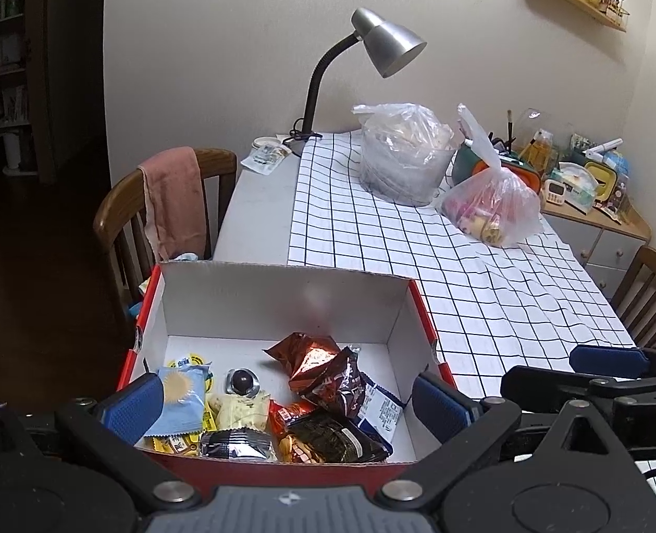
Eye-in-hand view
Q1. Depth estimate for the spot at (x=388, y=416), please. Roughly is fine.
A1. Around 37 cm.

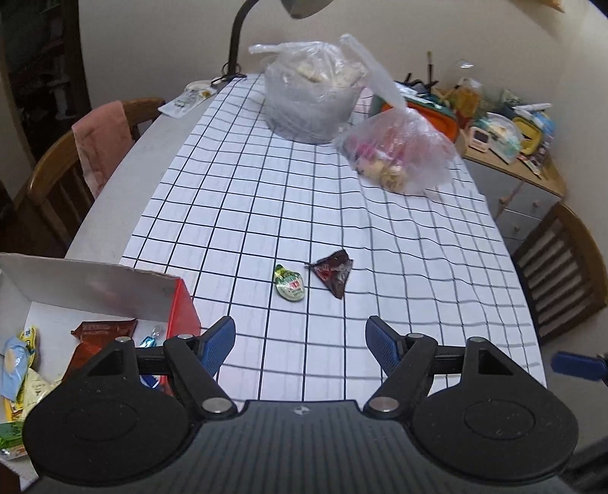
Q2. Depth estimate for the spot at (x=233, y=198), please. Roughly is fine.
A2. Around 44 cm.

